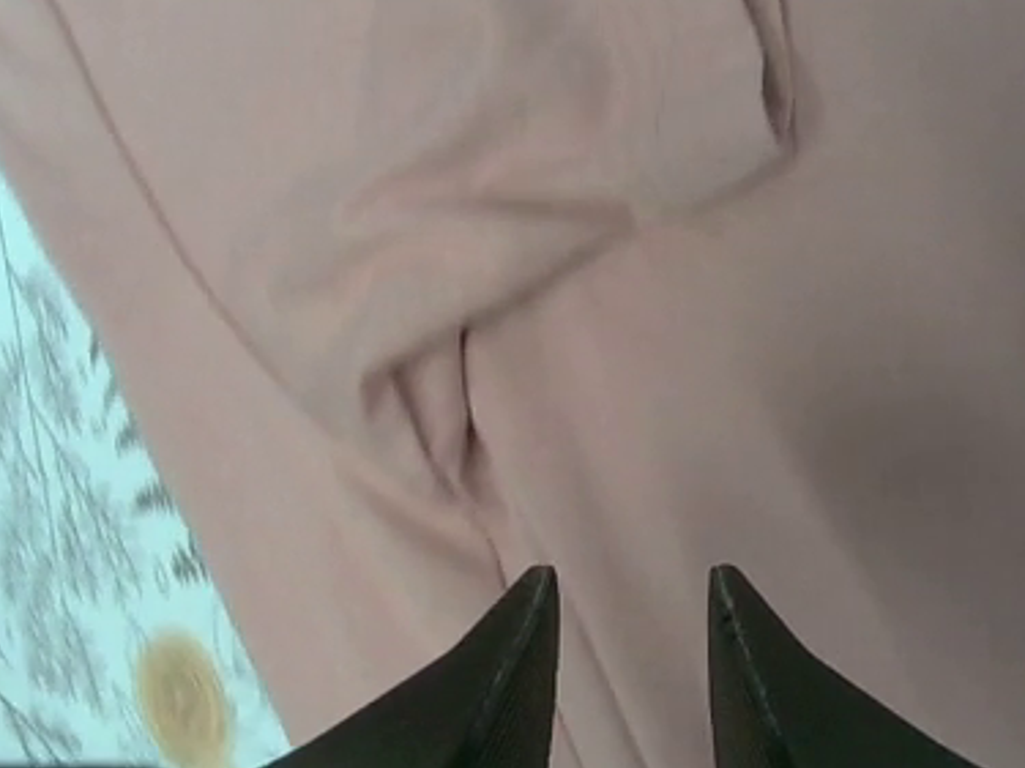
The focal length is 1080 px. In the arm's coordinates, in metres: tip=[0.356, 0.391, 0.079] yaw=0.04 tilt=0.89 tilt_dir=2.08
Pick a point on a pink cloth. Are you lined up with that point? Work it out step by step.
Pink cloth: at (630, 187)
Where the gripper would land, going straight down: (787, 525)
Gap right in the image ≈ -0.032 m
Gap up in the image ≈ 0.063 m
Image right, in the arm's axes = (cos(yaw), sin(yaw)) = (cos(0.04), sin(0.04)) = (0.999, 0.040)
Image up, in the arm's axes = (-sin(yaw), cos(yaw)) = (-0.040, 0.999)
Move = gap right * image right + gap up * image up = -0.032 * (0.999, 0.040) + 0.063 * (-0.040, 0.999) = (-0.034, 0.062) m
Goal = tip + move = (0.356, 0.391) + (-0.034, 0.062) = (0.322, 0.453) m
Length of the move = sqrt((-0.034)^2 + 0.062^2) = 0.071 m
Lined up (within 0.02 m)? 0.071 >= 0.02, so no
